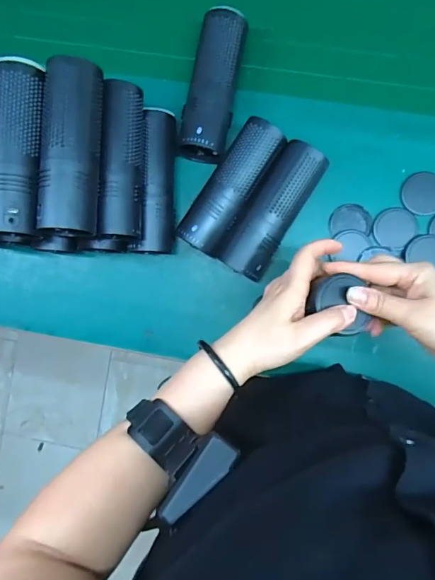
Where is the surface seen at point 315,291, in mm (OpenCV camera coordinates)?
(84, 1, 362)

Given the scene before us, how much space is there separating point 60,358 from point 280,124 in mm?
1044

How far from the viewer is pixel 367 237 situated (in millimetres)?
511

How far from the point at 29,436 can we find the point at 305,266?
4.074 ft

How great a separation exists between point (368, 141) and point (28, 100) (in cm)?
38.2

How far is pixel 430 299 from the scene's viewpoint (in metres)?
0.336

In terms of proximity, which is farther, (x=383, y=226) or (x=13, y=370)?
(x=13, y=370)

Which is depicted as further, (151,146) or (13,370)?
(13,370)

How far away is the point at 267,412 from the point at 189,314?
0.195 meters

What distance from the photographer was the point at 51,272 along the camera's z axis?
0.545m

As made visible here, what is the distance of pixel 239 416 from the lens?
14.30 inches

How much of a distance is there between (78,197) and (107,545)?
0.290 meters

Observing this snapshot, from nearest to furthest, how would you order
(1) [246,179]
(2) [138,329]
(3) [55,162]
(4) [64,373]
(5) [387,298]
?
(5) [387,298], (3) [55,162], (1) [246,179], (2) [138,329], (4) [64,373]

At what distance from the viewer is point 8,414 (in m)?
1.319

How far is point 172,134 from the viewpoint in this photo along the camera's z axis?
50.4 cm

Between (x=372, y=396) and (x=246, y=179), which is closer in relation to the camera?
(x=372, y=396)

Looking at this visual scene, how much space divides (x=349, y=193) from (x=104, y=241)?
0.984ft

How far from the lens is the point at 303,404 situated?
36.4 centimetres

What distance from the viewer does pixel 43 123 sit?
0.411 meters

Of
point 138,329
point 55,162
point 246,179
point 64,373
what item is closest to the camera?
point 55,162

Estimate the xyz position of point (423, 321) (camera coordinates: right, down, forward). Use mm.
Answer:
(162, 25, 332)

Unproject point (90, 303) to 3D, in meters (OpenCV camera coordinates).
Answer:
(-0.160, 0.017, 0.537)

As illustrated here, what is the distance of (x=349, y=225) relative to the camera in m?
0.514
